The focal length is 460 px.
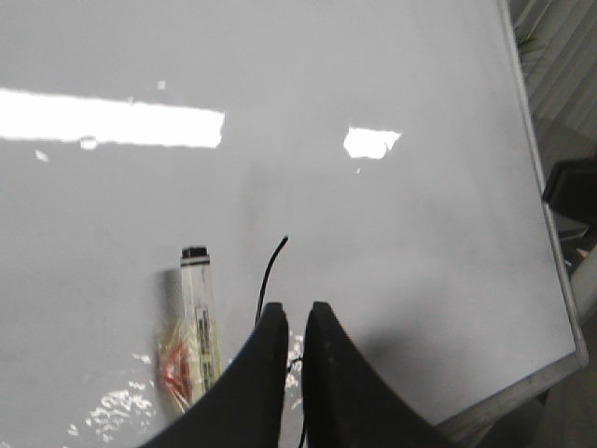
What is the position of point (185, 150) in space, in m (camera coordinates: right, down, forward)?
(-0.066, -0.032, 0.266)

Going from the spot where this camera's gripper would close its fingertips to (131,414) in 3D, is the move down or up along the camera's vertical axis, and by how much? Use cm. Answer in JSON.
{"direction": "down", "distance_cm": 6.7}

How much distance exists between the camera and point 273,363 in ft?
0.272

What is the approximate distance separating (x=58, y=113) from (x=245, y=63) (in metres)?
0.122

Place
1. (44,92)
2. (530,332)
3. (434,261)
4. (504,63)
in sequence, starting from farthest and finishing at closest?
(504,63)
(530,332)
(434,261)
(44,92)

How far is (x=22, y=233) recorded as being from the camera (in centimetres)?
21.0

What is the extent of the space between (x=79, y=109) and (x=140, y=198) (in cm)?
5.3

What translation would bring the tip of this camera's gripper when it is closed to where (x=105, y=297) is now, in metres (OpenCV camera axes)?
(-0.094, 0.012, 0.109)

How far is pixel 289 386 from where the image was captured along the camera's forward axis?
0.277 m

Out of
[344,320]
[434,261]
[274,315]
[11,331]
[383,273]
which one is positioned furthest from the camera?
[434,261]

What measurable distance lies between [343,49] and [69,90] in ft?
0.686

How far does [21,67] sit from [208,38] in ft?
0.353

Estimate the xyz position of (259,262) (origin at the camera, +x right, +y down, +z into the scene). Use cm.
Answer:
(-2.4, 3.5, 28.1)

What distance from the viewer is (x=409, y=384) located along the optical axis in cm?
34.4

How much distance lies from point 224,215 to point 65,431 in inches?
5.12

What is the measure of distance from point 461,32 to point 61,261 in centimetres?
43.2

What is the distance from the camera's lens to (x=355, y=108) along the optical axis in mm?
359

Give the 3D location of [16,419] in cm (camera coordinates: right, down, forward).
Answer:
(-12.0, 9.0, 19.6)

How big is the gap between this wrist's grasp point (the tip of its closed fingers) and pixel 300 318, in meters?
0.179

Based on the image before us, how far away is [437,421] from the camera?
355 millimetres

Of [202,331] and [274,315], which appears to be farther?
[202,331]

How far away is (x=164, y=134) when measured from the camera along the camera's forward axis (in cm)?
26.0

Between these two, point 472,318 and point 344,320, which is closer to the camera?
point 344,320

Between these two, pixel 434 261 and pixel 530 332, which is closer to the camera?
pixel 434 261

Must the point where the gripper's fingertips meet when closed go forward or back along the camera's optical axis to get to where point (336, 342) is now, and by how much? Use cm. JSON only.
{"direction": "back", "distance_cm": 2.5}

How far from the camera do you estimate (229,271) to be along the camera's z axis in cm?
26.8

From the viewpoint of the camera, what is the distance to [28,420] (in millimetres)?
198
